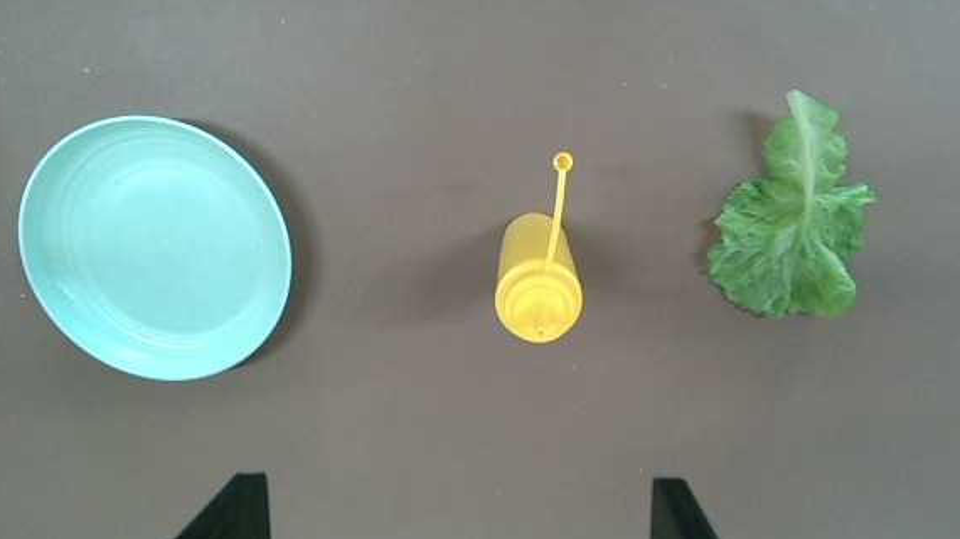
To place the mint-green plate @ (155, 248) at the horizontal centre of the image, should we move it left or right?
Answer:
Right
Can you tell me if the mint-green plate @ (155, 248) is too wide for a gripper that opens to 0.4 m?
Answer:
No
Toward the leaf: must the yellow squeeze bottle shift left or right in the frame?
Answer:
Right
